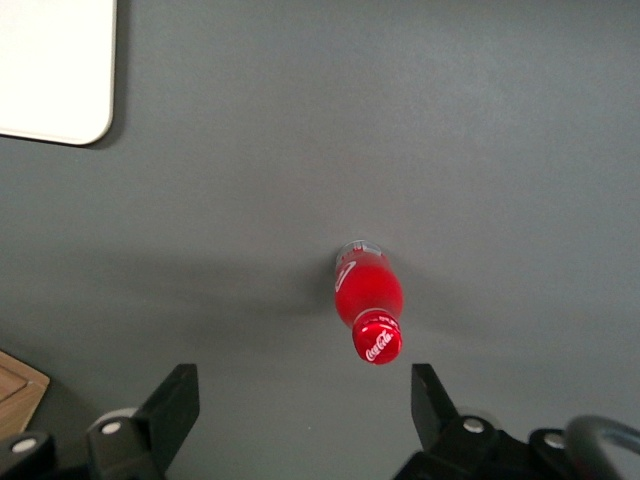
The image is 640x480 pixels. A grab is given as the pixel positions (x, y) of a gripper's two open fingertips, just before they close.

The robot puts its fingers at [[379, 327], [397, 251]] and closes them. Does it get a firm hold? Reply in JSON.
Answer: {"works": false, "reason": "finger_hits_object"}

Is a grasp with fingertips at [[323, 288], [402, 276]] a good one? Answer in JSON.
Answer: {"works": false, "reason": "slips"}

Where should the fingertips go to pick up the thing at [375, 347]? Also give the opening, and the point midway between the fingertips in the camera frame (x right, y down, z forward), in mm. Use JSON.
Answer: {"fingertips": [[334, 331], [411, 313]], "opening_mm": 50, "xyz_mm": [30, 53, 245]}

